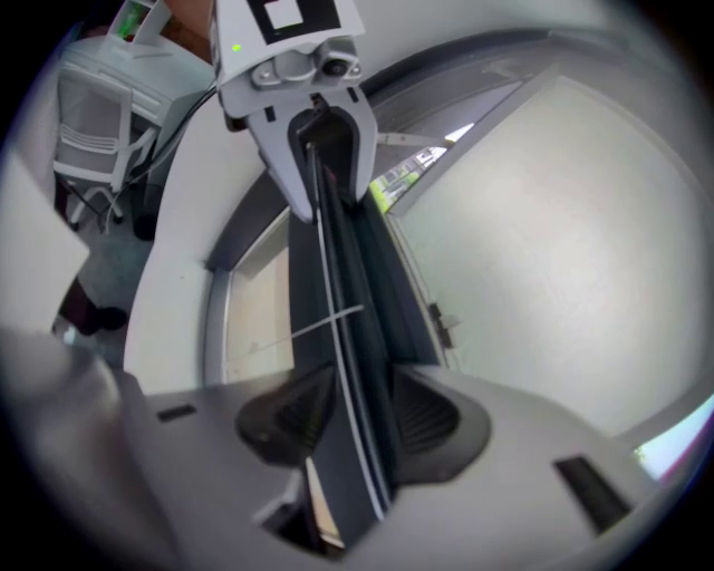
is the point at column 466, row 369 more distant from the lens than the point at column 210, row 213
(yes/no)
No.
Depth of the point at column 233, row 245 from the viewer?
The point at column 233, row 245 sits 0.566 m from the camera.
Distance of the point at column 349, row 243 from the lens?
The point at column 349, row 243 is at a depth of 0.148 m.
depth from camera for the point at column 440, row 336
Seen from the camera, the point at column 440, row 336 lies at a depth of 0.355 m.
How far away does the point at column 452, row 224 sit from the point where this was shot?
In this image, the depth of the point at column 452, row 224 is roughly 0.402 m.
